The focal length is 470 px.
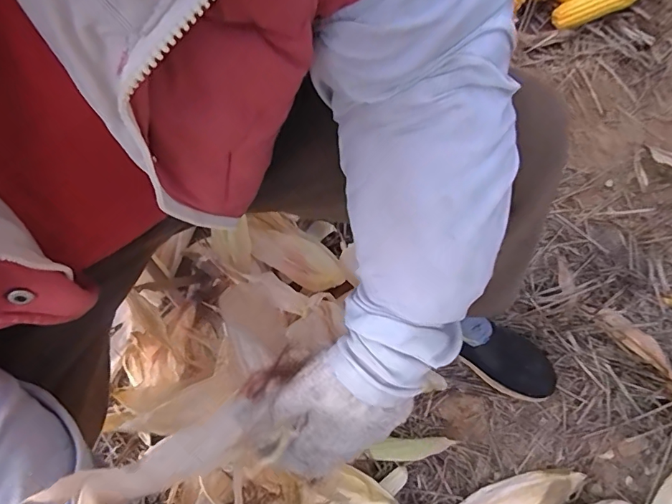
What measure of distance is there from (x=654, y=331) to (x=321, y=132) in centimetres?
63.8

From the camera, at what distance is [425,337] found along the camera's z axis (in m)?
0.336

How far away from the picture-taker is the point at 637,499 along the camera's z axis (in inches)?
29.34

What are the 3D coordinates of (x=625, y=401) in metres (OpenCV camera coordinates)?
(0.456, 0.239, 0.759)

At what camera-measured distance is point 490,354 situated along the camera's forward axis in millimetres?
730

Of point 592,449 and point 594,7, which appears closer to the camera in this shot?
point 592,449

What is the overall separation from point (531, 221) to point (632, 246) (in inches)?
20.17

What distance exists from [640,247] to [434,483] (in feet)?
1.809

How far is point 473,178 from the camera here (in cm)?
32.5

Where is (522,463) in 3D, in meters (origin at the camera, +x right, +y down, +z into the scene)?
(0.298, 0.342, 0.749)

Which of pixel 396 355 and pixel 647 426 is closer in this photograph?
pixel 396 355

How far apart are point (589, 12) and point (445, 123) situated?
885 millimetres

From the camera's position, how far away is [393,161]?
329 mm

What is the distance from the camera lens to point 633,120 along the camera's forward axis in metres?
0.963

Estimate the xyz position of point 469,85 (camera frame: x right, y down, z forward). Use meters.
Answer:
(0.082, -0.102, 0.310)

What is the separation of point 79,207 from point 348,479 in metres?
0.430

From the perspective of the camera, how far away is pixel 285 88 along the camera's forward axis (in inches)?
10.86

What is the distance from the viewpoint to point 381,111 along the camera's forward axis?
0.323m

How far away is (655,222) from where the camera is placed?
89.9cm

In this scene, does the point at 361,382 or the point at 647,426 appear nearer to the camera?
the point at 361,382

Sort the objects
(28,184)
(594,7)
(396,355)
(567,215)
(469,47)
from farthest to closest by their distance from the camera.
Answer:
(594,7) > (567,215) > (396,355) > (469,47) > (28,184)

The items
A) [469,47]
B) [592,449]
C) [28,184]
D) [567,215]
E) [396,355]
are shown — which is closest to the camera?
[28,184]

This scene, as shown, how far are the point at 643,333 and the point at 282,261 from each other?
570mm
